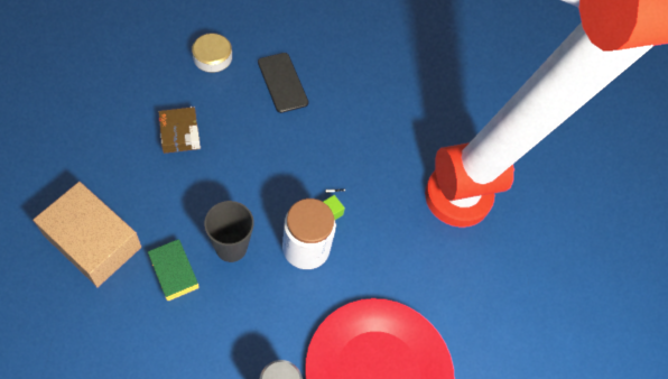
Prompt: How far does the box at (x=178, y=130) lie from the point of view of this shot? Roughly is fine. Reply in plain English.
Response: Looking through the camera, the box at (x=178, y=130) is about 1.3m away.

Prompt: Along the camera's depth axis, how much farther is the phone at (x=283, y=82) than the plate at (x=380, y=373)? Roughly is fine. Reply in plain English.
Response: The phone at (x=283, y=82) is more remote from the camera than the plate at (x=380, y=373) by 0.3m.

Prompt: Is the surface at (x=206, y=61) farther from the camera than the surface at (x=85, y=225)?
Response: yes

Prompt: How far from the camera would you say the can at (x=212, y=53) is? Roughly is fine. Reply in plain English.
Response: The can at (x=212, y=53) sits 1.4m from the camera.

